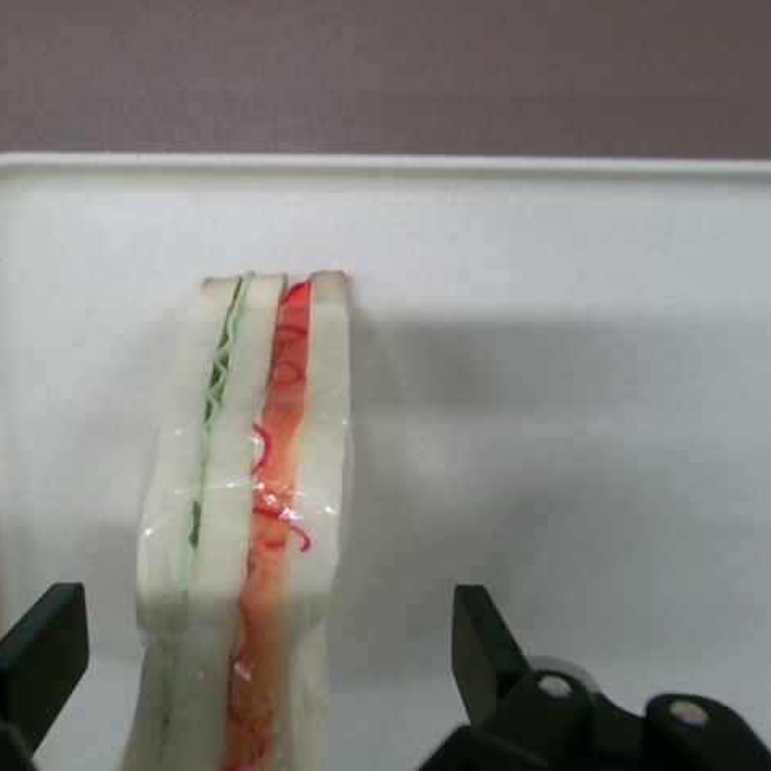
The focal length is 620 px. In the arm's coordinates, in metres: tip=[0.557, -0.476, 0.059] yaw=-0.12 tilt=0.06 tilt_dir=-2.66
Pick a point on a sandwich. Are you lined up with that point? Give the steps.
Sandwich: at (244, 530)
Spot straight below the gripper: (274, 593)
Offset right in the image ~ -0.002 m
Offset up in the image ~ 0.031 m
Image right, in the arm's axes = (cos(yaw), sin(yaw)) = (cos(-0.12), sin(-0.12)) = (0.993, -0.120)
Image up, in the arm's axes = (-sin(yaw), cos(yaw)) = (0.120, 0.993)
Move = offset right * image right + offset up * image up = -0.002 * (0.993, -0.120) + 0.031 * (0.120, 0.993) = (0.002, 0.031) m
Goal = tip + move = (0.557, -0.476) + (0.002, 0.031) = (0.559, -0.445) m
Length of the move = sqrt(0.002**2 + 0.031**2) = 0.031 m
Lined up (within 0.02 m)? 0.031 >= 0.02, so no
